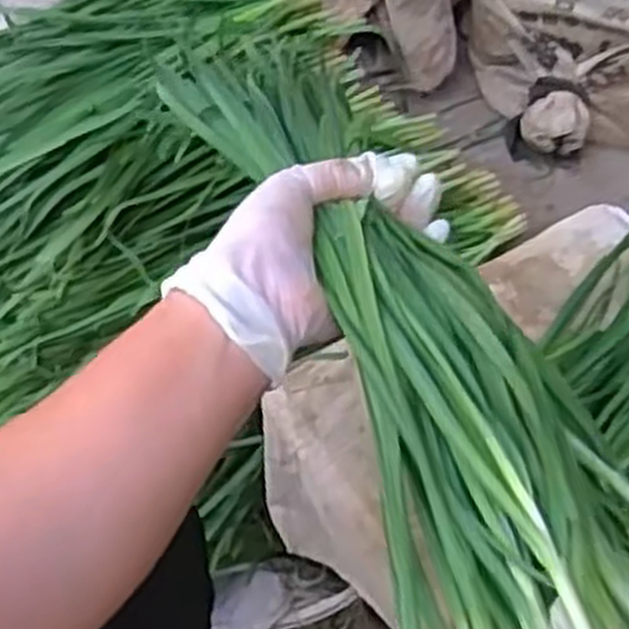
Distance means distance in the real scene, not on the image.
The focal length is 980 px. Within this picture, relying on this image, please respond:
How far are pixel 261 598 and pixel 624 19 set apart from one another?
75.7cm

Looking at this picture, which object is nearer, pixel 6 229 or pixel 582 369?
pixel 582 369

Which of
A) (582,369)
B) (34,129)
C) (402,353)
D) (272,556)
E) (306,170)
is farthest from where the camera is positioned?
(34,129)

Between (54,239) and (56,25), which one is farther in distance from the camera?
(56,25)

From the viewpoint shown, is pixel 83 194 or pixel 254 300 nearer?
pixel 254 300

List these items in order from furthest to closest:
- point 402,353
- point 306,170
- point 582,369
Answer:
point 582,369 → point 306,170 → point 402,353

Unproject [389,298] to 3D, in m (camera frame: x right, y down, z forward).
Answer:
(0.031, -0.007, 0.412)

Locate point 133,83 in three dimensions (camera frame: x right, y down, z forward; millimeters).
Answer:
(-174, -221, 932)

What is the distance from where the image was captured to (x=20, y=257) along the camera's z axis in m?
0.85

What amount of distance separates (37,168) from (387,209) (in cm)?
51.6

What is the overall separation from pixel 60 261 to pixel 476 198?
38.9 cm

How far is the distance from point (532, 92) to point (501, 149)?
7.9 centimetres

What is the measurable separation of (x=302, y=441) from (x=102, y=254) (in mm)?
277

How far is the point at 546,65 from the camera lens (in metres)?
1.21

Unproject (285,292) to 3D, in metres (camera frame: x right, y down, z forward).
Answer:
(-0.013, -0.010, 0.436)

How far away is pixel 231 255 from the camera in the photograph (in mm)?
433

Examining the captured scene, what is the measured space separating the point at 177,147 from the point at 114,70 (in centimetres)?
15.5

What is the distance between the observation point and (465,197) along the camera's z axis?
933mm

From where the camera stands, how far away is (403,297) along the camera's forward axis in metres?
0.42

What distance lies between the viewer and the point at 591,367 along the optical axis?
2.288ft

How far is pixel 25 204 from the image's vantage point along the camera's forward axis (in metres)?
0.87

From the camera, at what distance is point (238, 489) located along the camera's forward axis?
2.563ft

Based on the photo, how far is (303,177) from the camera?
0.47 m
